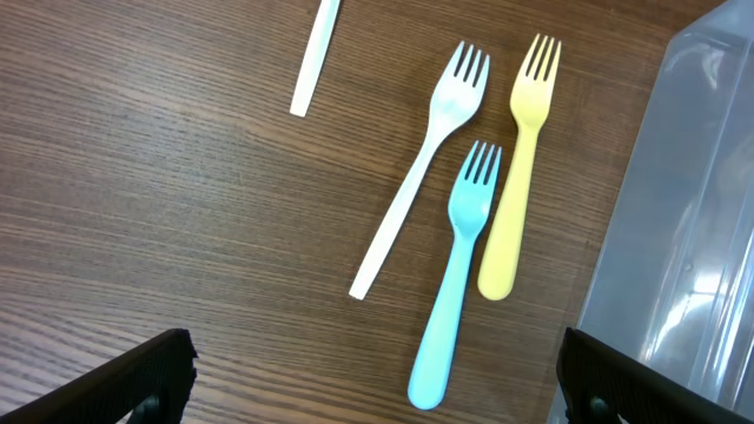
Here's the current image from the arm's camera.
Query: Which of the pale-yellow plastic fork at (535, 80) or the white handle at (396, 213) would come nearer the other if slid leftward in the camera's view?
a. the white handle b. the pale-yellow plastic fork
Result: b.
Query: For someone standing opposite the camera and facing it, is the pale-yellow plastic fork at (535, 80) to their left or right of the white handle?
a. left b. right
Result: a.
